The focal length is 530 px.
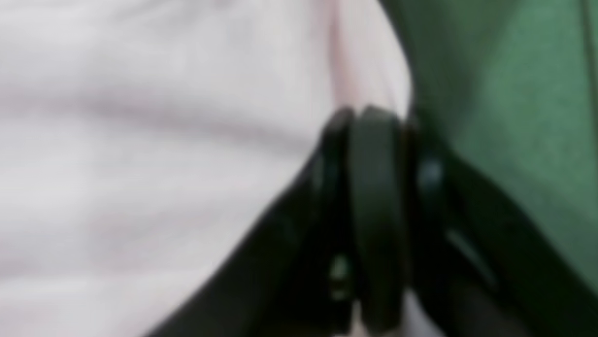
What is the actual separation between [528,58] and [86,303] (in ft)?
0.367

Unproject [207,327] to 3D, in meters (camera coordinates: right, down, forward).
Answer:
(-0.011, 0.020, 0.068)

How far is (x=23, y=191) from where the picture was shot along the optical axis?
13.9 centimetres

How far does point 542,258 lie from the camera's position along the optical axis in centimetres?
7.2

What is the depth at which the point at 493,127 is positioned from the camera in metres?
0.103

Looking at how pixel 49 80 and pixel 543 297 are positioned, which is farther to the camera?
pixel 49 80

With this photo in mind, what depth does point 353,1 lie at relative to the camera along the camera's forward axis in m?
0.115

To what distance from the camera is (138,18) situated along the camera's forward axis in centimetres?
13.7

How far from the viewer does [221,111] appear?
0.407 feet

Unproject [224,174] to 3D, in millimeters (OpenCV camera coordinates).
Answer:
(-15, 1, 122)

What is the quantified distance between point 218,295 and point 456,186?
0.136 ft

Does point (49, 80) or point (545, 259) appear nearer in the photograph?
point (545, 259)

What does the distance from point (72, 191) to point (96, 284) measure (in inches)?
0.87

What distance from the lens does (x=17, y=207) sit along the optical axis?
0.453 feet

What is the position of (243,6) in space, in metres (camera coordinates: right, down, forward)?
(-0.012, -0.037, 0.128)

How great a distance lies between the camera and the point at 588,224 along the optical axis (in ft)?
0.303

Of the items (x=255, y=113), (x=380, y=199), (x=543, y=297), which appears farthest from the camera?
(x=255, y=113)

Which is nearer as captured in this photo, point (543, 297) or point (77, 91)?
point (543, 297)

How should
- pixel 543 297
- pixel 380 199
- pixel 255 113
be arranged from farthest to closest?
1. pixel 255 113
2. pixel 380 199
3. pixel 543 297

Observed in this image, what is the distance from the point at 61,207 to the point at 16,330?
0.098 feet

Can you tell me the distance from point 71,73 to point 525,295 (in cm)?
11.7

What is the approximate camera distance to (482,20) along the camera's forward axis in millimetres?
110

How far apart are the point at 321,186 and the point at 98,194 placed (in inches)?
2.48
